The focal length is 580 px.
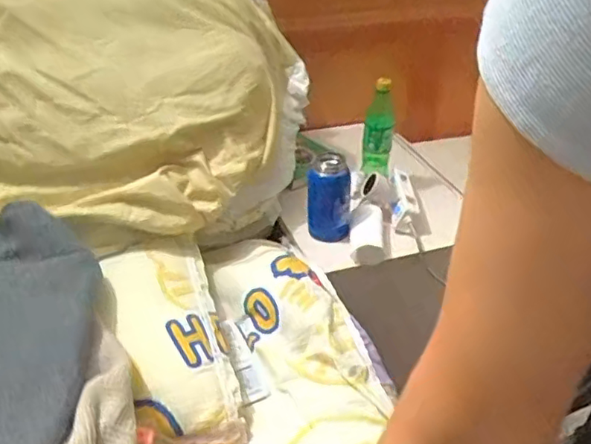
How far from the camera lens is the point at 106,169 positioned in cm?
92.6

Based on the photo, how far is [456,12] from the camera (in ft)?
4.642

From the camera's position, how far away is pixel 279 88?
1058mm

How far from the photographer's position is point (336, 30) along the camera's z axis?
1.227 meters

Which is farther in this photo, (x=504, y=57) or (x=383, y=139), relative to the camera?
(x=383, y=139)

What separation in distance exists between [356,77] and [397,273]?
511 millimetres

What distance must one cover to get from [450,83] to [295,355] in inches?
40.29

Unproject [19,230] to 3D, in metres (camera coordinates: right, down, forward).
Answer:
(-0.381, 0.012, 0.797)

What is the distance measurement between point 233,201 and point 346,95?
1.481ft

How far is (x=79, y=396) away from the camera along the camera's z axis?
0.684 metres

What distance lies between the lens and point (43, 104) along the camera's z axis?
86.8 centimetres

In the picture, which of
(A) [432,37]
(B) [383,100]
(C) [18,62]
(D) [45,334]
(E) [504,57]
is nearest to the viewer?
(E) [504,57]

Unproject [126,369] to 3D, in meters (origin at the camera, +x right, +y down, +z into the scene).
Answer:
(-0.220, 0.193, 0.753)

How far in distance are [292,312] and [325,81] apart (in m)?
0.507

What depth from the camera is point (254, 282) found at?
3.150 ft

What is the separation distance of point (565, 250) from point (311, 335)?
2.288 feet

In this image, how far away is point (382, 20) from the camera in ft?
4.272

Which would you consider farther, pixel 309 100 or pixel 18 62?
pixel 309 100

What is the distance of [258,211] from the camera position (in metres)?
1.073

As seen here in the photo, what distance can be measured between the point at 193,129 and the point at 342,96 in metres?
0.472

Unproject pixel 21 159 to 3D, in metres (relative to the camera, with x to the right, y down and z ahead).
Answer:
(-0.420, -0.096, 0.882)

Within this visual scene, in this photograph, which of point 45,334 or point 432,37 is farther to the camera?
point 432,37

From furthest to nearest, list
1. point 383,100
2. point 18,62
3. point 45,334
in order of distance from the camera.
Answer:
point 383,100 → point 18,62 → point 45,334
